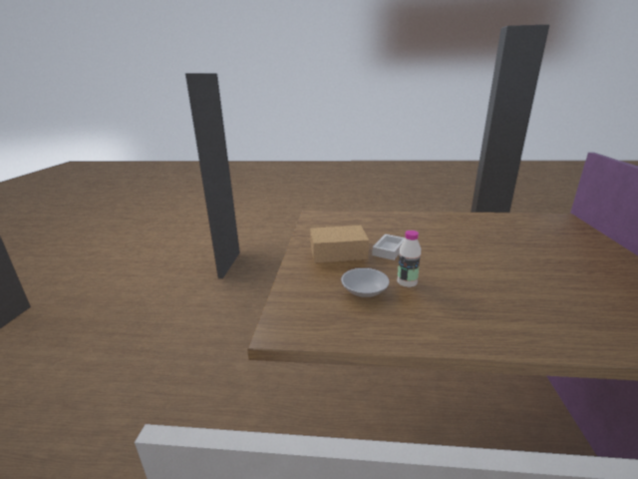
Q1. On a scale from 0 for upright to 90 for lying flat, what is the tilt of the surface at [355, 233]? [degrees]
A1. 90

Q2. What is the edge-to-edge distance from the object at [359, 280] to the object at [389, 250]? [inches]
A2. 5.0

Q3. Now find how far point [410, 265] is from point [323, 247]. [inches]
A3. 9.7

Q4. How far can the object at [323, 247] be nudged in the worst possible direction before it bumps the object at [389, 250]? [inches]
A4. 0.7

